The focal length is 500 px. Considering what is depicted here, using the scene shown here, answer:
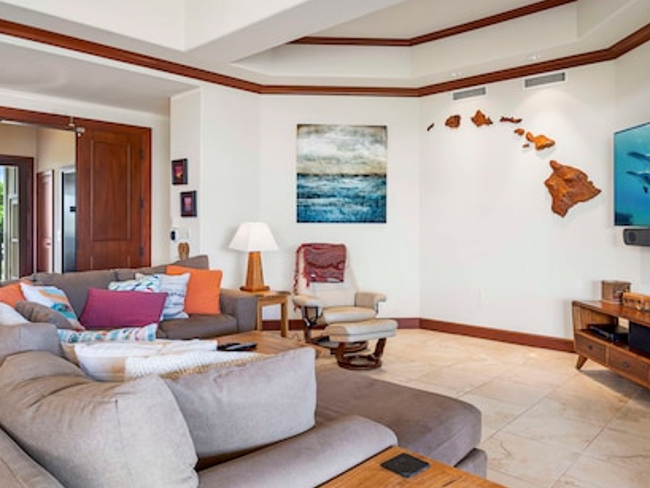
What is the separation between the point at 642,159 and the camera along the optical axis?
144 inches

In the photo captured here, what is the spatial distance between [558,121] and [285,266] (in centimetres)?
310

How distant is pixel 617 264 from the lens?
419 centimetres

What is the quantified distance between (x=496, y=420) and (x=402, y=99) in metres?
3.68

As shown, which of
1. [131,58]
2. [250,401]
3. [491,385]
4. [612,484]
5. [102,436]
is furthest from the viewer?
[131,58]

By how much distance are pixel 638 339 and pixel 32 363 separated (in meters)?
3.50

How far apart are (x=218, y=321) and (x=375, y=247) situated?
225cm

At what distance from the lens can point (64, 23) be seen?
3683 mm

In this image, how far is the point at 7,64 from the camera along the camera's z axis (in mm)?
4277

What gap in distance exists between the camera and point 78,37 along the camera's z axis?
157 inches

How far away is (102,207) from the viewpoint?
5.73 m

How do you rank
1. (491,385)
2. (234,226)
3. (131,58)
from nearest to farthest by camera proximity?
1. (491,385)
2. (131,58)
3. (234,226)

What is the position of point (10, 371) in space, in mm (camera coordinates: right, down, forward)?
(-782, 316, 1307)

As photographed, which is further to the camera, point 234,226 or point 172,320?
point 234,226

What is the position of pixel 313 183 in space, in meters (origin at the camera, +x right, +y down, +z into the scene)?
(-0.11, -0.67, 5.52)

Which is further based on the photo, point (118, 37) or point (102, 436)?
point (118, 37)

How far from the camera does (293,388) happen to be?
1.38m

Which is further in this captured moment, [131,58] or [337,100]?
[337,100]

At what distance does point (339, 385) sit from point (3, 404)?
129 cm

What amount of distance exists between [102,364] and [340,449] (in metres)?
0.72

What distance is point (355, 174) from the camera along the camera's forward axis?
18.1ft

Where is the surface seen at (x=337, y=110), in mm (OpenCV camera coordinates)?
(149, -1477, 5530)

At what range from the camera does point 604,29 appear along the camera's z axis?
381 centimetres
